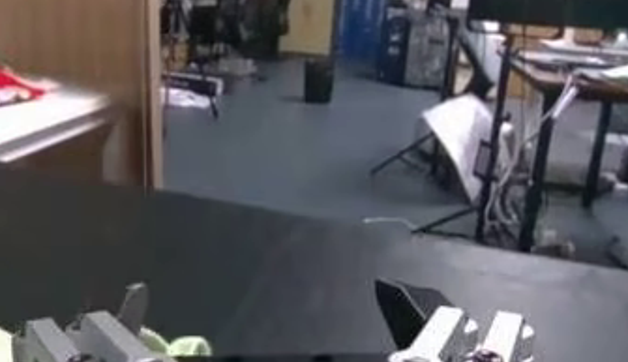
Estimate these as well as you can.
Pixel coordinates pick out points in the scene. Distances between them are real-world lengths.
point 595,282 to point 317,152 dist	11 feet
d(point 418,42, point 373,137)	8 feet
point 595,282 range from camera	2 feet
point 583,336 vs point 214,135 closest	point 583,336
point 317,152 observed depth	13 feet
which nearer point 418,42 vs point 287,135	point 287,135
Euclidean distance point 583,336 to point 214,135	12 feet
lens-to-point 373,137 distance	15 feet
